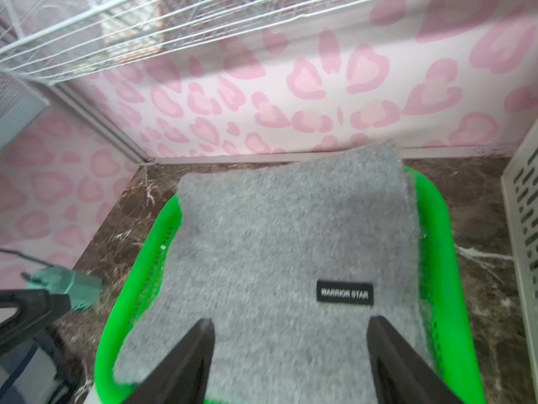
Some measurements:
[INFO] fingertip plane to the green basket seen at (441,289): 70 mm
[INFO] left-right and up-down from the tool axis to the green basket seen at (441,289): right 121 mm; down 50 mm
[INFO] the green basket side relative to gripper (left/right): right
